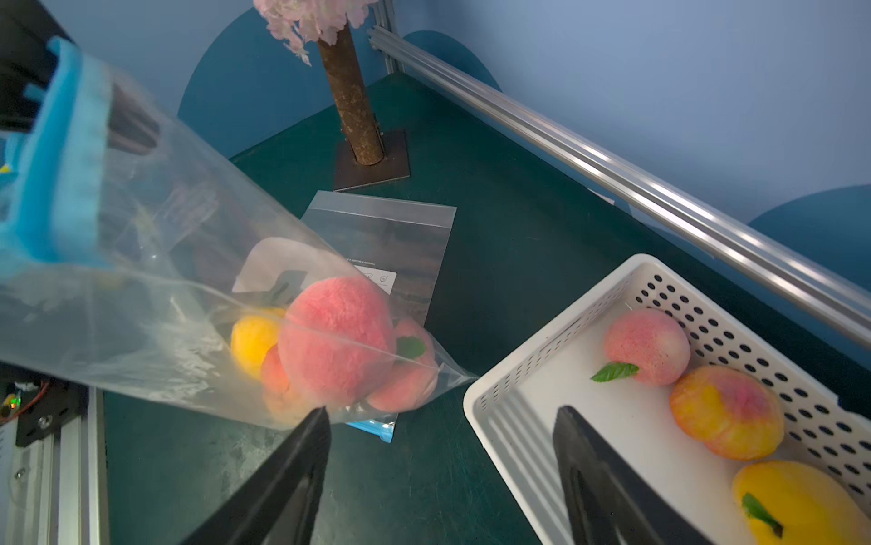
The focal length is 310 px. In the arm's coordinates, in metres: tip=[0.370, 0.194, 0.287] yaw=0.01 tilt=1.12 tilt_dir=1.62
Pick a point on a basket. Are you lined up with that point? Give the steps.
Basket: pixel (495, 392)
Spot straight below the gripper: (459, 483)
Offset right in the image ≈ 0.041 m
Offset up in the image ≈ 0.067 m
Image right, in the arm's axes = (cos(yaw), sin(yaw)) = (cos(0.01), sin(0.01)) = (1.000, 0.010)
Image up, in the arm's axes = (-sin(yaw), cos(yaw)) = (-0.010, 1.000)
Move = offset right · image right + offset up · image up = 0.041 · (1.000, 0.010) + 0.067 · (-0.010, 1.000) = (0.040, 0.067) m
New position = tip + move = (0.370, 0.194) + (0.040, 0.067) = (0.410, 0.261) m
Length of the move = √(0.040² + 0.067²) = 0.078 m
Lined up (within 0.02 m)? 0.078 ≥ 0.02, so no
